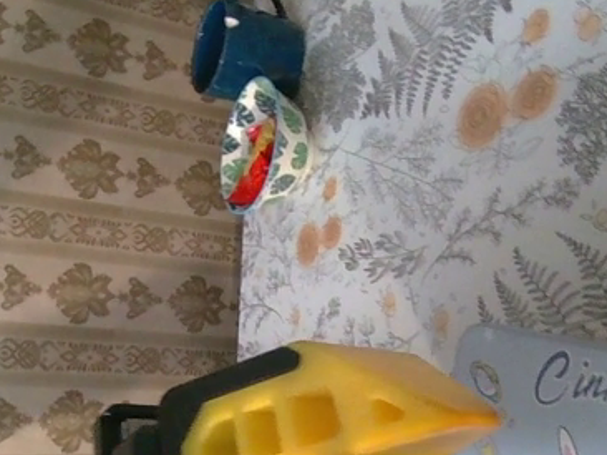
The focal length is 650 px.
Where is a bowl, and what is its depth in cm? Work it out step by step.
Position in the image: (259, 103)
Opposite edges: (266, 78), (266, 201)
Span in pixels = 201 − 78 = 123 px
True span ≈ 11.2 cm
Depth = focal length × true span ÷ span in pixels = 650 × 11.2 ÷ 123 = 59.2 cm
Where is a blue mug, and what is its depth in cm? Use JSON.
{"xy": [246, 42], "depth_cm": 57.9}
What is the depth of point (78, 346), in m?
0.72
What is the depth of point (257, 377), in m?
0.14
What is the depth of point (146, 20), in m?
0.76
